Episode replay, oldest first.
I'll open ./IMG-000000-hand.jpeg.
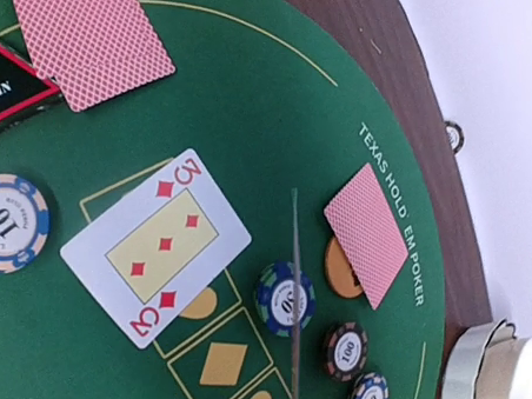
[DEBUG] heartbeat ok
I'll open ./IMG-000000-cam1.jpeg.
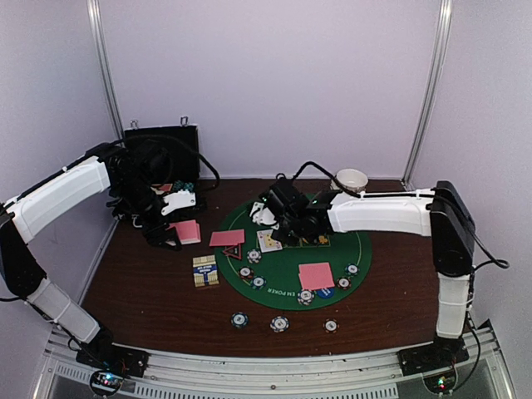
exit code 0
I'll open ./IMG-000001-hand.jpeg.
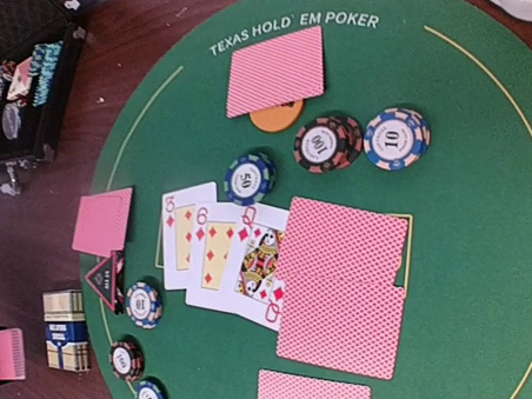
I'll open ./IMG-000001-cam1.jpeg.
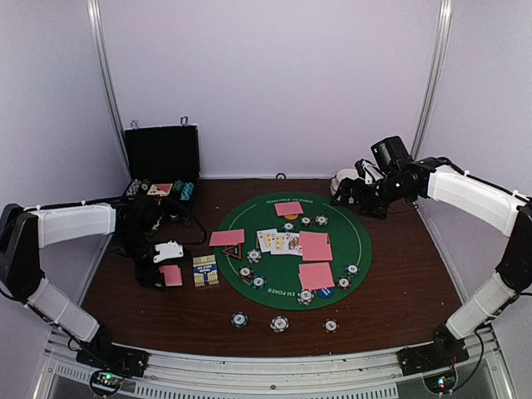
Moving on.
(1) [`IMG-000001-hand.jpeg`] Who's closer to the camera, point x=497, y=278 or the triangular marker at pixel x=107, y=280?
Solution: point x=497, y=278
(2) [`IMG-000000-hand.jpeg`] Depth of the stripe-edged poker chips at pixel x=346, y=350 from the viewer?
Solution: 246 mm
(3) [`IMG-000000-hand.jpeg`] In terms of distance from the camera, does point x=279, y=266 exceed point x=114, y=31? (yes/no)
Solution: yes
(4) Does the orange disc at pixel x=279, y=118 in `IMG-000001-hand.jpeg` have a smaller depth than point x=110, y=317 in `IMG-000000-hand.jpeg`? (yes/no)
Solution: no
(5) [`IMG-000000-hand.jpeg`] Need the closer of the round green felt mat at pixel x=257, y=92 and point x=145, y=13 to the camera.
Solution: point x=145, y=13
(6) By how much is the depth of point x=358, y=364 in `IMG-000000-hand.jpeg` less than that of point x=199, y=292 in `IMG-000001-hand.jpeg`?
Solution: 74 mm
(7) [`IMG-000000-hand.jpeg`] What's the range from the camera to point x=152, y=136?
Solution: 198 mm
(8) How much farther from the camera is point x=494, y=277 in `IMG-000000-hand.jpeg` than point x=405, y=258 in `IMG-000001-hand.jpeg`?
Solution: 206 mm
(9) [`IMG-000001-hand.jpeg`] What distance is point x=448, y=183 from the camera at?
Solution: 242 mm
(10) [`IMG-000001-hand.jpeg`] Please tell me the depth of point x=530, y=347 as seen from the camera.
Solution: 195 mm
